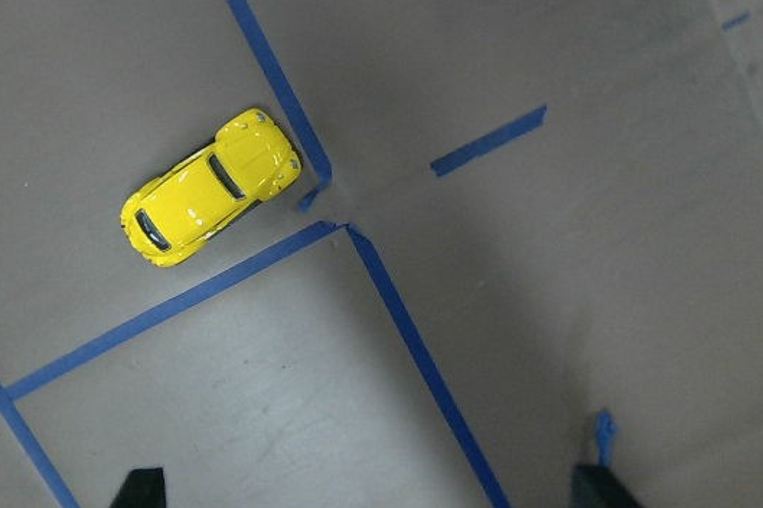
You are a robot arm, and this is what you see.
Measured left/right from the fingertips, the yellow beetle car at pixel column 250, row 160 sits 5.0 centimetres left.
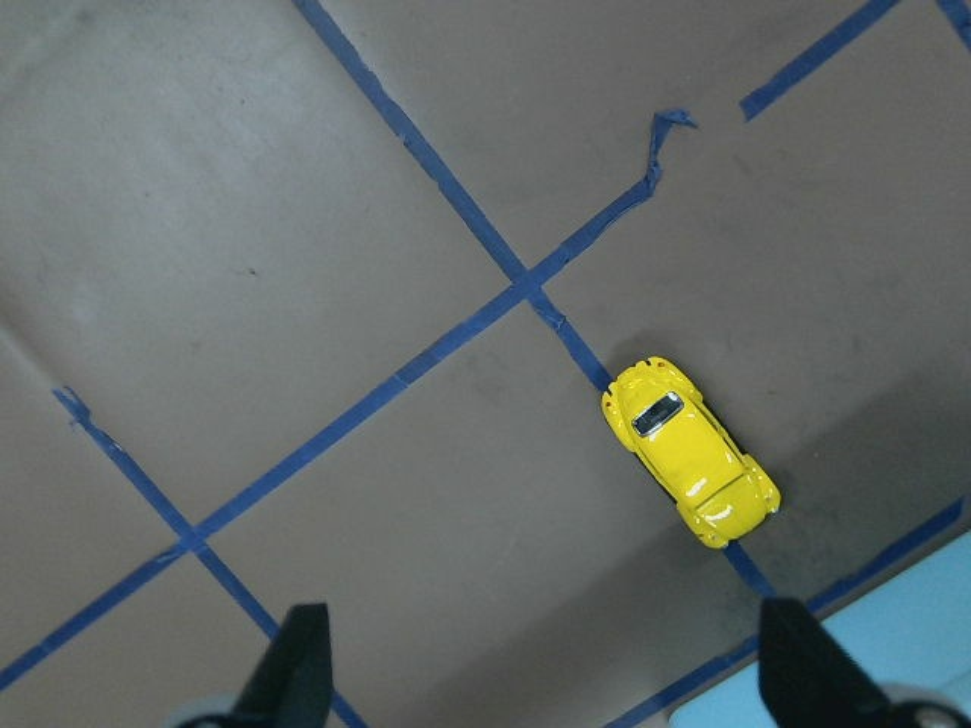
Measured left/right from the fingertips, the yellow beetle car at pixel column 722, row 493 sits 9.6 centimetres right.
